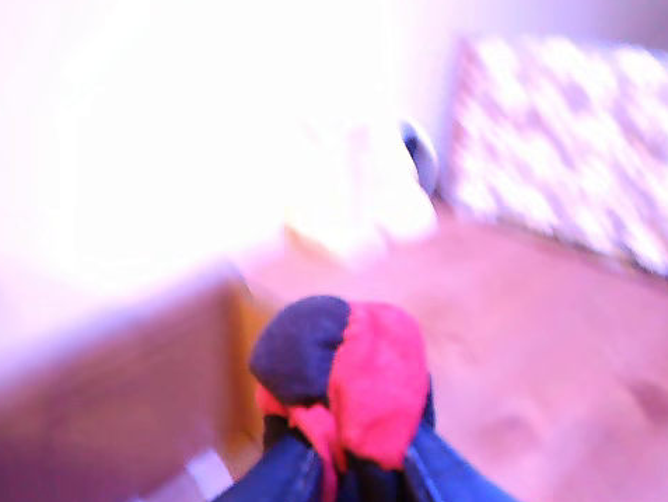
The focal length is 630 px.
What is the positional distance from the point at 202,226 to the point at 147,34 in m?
0.17

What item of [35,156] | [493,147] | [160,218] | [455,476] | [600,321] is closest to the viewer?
[455,476]

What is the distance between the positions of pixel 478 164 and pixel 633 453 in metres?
0.39

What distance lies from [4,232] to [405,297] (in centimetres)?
40.3

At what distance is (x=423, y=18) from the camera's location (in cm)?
69.0

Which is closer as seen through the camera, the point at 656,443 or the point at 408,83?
the point at 656,443

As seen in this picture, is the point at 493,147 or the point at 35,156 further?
the point at 493,147

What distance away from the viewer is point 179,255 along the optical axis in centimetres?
56.5

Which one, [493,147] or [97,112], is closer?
[97,112]

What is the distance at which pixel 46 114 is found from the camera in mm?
458

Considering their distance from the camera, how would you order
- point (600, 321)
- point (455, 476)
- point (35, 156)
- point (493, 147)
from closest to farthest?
point (455, 476)
point (35, 156)
point (600, 321)
point (493, 147)

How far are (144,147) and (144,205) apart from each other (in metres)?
0.05

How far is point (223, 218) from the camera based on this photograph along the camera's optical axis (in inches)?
23.00

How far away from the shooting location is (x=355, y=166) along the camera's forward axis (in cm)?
65.8

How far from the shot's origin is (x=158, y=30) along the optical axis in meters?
0.50

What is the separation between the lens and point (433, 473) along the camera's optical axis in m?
0.09

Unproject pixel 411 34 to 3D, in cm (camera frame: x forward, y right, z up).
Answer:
(68.4, 8.2, 22.9)

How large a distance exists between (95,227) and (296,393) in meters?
0.44

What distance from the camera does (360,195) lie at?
619mm

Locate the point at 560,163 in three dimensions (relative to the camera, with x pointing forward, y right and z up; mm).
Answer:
(689, 245, 94)

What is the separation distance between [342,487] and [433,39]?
0.68 metres

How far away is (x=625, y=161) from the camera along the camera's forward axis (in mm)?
642

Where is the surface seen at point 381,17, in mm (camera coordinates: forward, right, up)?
(644, 48, 233)
